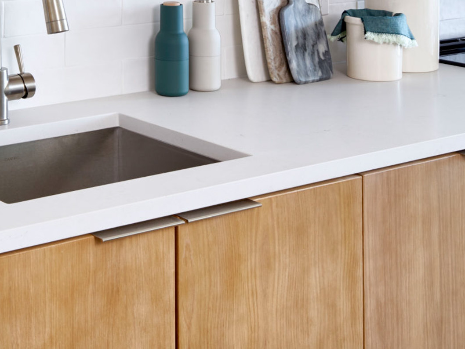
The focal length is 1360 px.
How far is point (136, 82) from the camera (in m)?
3.04
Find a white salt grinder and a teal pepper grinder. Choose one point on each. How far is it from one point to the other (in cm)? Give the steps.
White salt grinder: pixel (204, 47), depth ≈ 300.3 cm
Teal pepper grinder: pixel (171, 52), depth ≈ 297.0 cm
Offset across the image ≈ 7.8 cm
Depth offset = 300.3 - 297.0 = 3.3 cm
Distance = √(offset across the image² + depth offset²) = √(7.8² + 3.3²) = 8.5 cm
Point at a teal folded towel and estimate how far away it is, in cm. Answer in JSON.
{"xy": [377, 27], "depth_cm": 306.7}
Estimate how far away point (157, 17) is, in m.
3.06
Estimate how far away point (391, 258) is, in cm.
255.4
